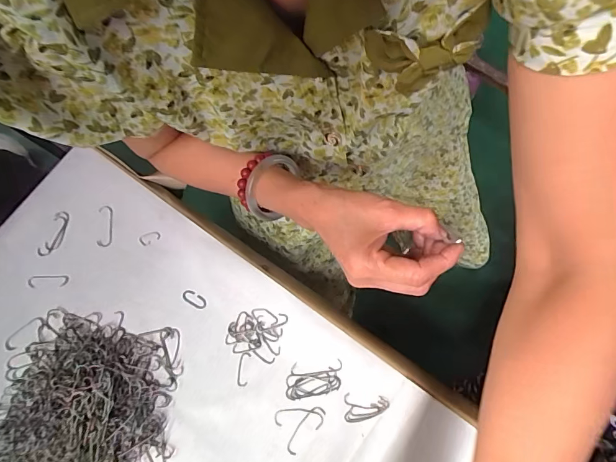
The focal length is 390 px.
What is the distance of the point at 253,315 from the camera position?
43.1 cm

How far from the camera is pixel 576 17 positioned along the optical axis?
153mm

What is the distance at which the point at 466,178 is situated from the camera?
642 millimetres

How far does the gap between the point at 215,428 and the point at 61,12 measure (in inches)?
14.96

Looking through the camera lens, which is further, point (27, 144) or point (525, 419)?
point (27, 144)

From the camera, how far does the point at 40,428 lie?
1.271 feet

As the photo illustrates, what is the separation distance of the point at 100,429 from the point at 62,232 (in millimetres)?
222

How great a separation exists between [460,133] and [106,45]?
0.482 m

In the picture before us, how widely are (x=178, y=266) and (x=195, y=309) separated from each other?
0.053 m

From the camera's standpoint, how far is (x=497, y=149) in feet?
3.532

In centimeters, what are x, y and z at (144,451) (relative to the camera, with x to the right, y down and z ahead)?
(-16.6, 22.3, 39.7)

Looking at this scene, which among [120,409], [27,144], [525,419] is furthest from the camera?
[27,144]

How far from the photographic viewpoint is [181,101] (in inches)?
11.56

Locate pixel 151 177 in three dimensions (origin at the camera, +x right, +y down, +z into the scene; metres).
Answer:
(-0.191, -0.065, 0.481)

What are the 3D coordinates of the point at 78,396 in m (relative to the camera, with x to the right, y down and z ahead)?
(-0.229, 0.165, 0.391)

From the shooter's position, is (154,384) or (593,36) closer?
(593,36)

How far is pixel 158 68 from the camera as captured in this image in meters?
0.266

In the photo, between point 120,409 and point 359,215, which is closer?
point 359,215

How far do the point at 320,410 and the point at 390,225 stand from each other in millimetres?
228

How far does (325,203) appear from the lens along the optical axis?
0.311 meters

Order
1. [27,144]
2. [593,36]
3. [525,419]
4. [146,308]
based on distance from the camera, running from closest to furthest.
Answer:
1. [593,36]
2. [525,419]
3. [146,308]
4. [27,144]

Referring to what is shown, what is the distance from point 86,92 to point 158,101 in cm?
4.5

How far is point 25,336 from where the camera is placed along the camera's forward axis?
0.428 metres
